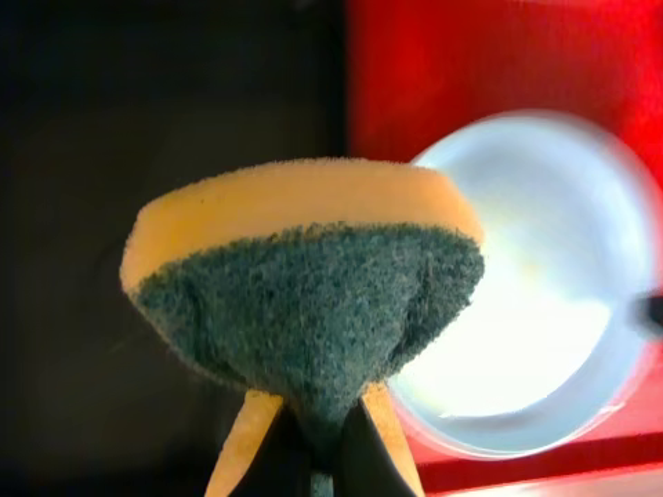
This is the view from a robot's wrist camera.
Looking at the surface at x=104, y=435 and the surface at x=198, y=262, the camera sits closer to the surface at x=198, y=262.
Checking the surface at x=629, y=318 against the surface at x=355, y=311, the farther from the camera turns out to be the surface at x=629, y=318.
Taking depth into account, the surface at x=473, y=344 and the surface at x=629, y=318 are 10.5 centimetres apart.
Seen from the camera, the surface at x=613, y=274 lies at a depth of 27.4 centimetres.
The depth of the surface at x=550, y=218 is 26.3 centimetres.
